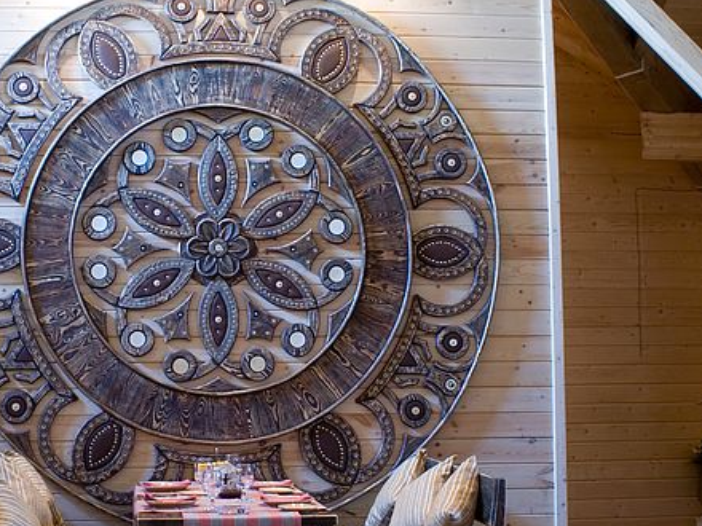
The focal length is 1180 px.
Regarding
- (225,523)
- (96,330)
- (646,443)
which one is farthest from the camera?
(646,443)

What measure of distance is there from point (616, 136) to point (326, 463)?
12.2 feet

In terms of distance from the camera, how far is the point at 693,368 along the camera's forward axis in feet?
26.8

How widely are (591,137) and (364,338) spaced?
318 centimetres

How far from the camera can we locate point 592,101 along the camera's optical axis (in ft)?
26.8

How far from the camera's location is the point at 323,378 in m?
5.62

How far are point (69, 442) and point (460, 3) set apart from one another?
9.45ft

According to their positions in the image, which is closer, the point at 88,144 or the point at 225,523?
the point at 225,523

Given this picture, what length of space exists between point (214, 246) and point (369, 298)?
785mm

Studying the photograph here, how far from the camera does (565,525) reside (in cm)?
574

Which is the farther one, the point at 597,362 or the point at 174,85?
the point at 597,362

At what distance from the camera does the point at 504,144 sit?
5939 mm

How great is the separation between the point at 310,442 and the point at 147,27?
2.15 m

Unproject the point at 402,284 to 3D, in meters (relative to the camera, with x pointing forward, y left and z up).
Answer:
(5.73, -0.25, -0.10)

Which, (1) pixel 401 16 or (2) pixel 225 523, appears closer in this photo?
(2) pixel 225 523

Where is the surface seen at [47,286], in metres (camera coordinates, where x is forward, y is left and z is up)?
(5.46, 1.43, -0.11)

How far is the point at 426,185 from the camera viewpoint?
582cm

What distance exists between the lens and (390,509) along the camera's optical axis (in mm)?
5236

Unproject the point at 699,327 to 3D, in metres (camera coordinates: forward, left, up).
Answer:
(8.22, -2.34, -0.44)

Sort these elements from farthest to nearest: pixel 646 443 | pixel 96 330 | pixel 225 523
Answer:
pixel 646 443 → pixel 96 330 → pixel 225 523

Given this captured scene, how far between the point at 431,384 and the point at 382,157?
1.12 metres

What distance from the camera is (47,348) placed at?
214 inches

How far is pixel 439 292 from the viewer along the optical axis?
18.9ft
